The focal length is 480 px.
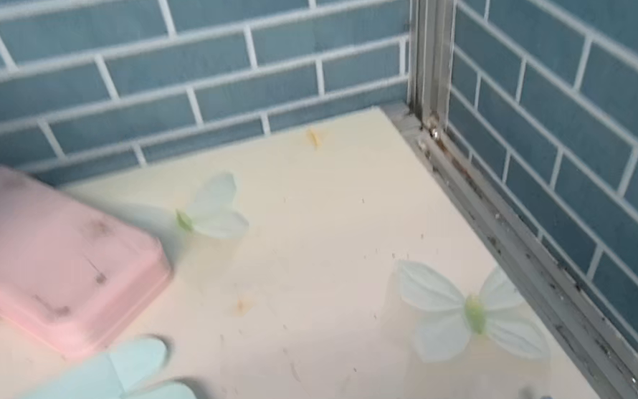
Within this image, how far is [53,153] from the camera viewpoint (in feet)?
1.570

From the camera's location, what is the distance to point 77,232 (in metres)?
0.369

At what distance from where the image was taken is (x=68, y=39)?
432 millimetres

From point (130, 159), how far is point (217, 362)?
261 mm

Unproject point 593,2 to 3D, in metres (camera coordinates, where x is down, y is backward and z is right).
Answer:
(-0.117, -0.306, 0.176)

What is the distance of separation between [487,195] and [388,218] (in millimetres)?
131

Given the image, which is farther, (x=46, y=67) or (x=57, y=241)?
(x=46, y=67)

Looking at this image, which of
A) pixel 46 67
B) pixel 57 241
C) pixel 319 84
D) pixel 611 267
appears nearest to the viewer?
pixel 611 267

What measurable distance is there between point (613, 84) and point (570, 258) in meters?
0.140

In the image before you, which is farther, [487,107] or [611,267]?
[487,107]

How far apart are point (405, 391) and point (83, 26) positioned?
1.209 ft

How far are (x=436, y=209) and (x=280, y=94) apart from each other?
0.210m

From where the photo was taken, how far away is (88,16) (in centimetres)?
42.7

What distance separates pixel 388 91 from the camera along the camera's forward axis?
0.549 m

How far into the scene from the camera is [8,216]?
0.391 metres

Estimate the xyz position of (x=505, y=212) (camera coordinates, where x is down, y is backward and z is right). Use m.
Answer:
(0.013, -0.442, 0.178)

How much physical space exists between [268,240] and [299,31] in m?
0.204

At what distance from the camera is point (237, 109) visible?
20.04 inches

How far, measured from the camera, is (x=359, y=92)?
1.767 ft

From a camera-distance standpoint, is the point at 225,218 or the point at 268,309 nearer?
the point at 268,309

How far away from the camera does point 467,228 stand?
0.375 meters

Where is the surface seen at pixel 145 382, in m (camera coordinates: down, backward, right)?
(0.108, -0.306, -0.106)

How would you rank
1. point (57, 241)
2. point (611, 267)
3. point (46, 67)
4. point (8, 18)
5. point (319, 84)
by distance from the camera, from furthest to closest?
point (319, 84) > point (46, 67) > point (8, 18) > point (57, 241) > point (611, 267)
